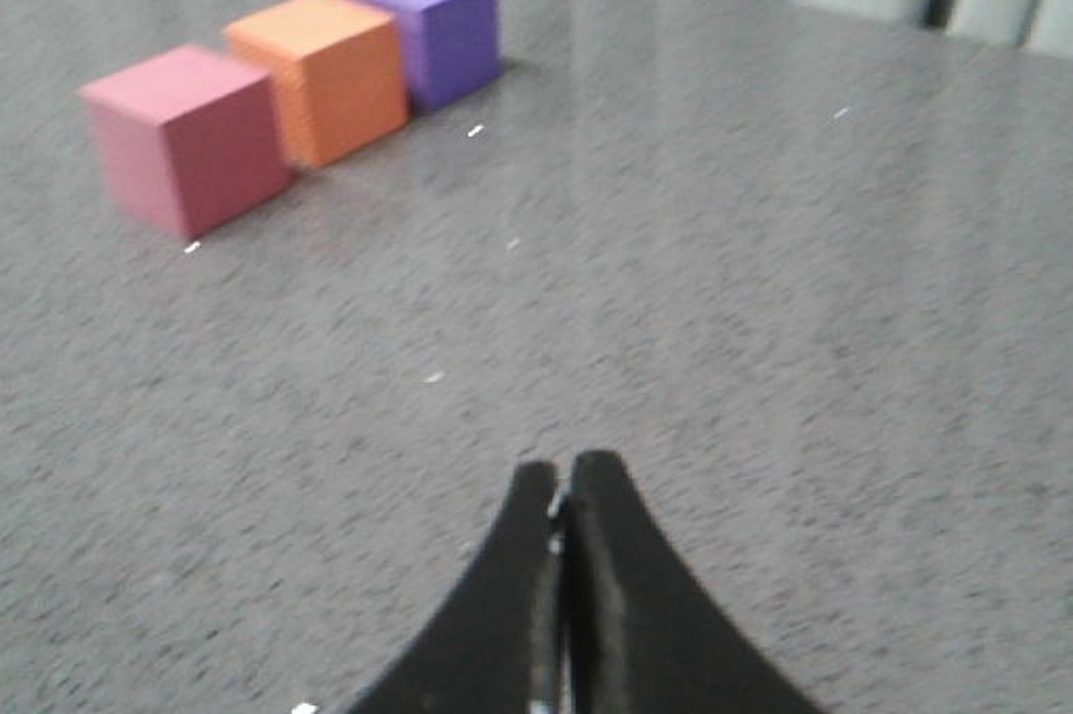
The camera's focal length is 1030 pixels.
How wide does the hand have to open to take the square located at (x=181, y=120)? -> about 8.2 centimeters
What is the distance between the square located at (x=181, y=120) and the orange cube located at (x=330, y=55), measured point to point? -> about 8.5 centimeters
